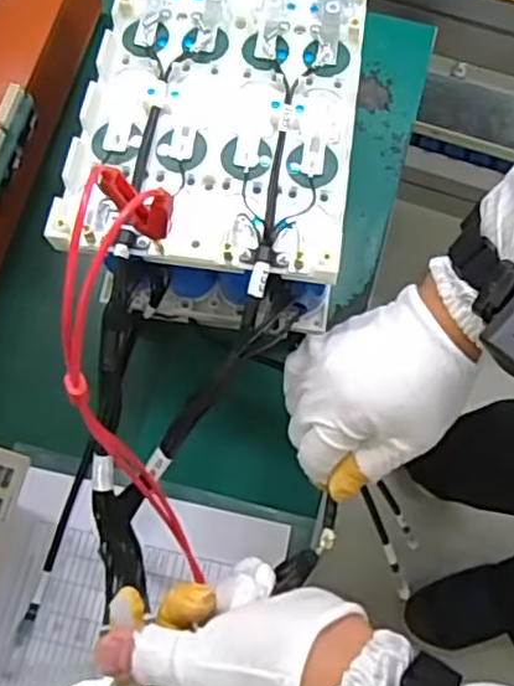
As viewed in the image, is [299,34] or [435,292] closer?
[435,292]

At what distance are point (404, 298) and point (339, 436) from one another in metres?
0.091

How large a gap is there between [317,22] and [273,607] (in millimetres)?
360

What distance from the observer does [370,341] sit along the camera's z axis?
0.420 metres

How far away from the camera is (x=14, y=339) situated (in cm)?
58.4

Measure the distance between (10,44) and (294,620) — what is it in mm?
462

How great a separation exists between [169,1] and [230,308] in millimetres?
232

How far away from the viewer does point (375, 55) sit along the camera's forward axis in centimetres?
62.3

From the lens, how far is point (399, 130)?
0.606 metres

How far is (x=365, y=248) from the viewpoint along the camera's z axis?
58.1 cm

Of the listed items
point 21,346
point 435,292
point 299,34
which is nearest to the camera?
point 435,292

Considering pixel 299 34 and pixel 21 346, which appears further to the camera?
pixel 21 346

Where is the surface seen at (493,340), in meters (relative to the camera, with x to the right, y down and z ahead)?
(0.121, -0.004, 0.364)

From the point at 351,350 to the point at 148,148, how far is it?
18.0 cm

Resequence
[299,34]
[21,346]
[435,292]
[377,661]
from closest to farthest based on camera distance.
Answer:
1. [377,661]
2. [435,292]
3. [299,34]
4. [21,346]

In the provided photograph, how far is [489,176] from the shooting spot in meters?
0.962

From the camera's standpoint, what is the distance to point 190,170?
439mm

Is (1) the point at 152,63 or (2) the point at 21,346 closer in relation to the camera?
(1) the point at 152,63

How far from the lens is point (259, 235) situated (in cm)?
42.4

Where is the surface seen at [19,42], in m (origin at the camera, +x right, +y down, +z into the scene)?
(-0.195, -0.245, 0.546)

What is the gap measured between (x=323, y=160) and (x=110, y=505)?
0.243 m

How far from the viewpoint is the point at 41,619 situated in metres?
0.530

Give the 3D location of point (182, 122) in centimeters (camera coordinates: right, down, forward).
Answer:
(-4.9, -14.5, 44.4)
